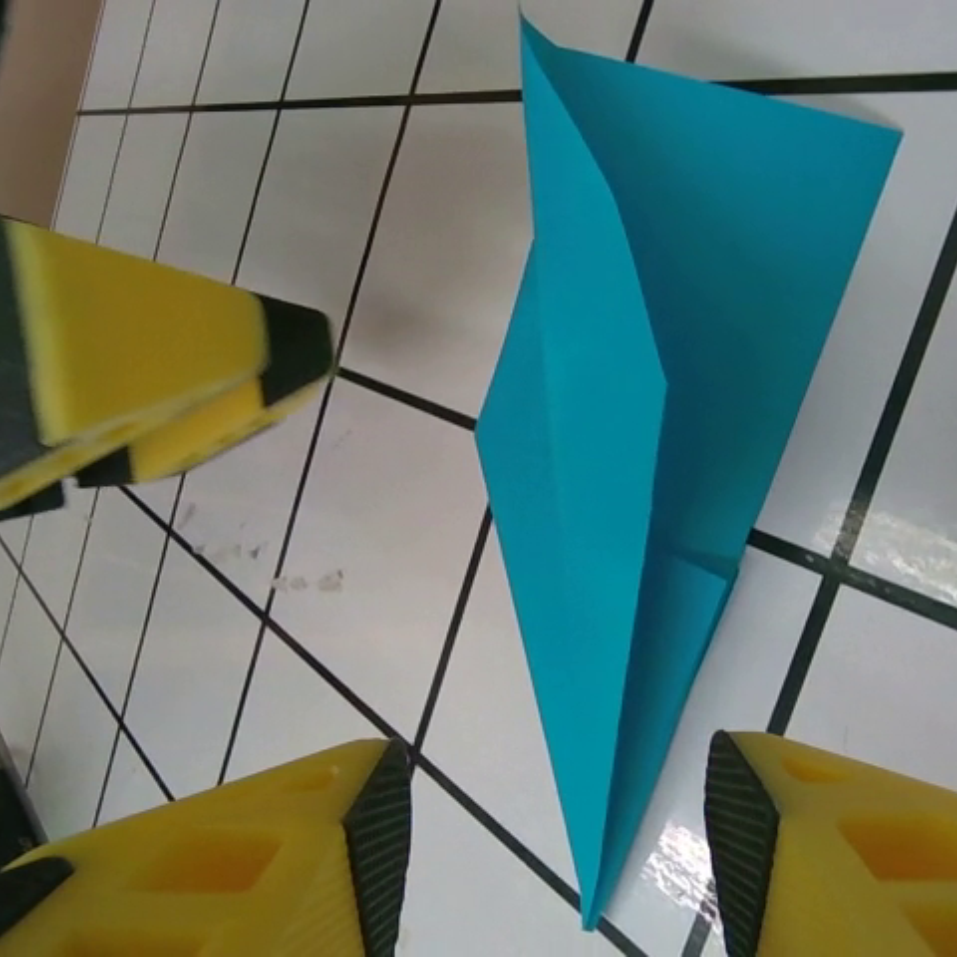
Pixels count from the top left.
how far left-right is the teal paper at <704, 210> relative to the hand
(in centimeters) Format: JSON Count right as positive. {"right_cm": 3.3}
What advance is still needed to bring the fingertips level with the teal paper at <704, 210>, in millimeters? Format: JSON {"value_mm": 114}
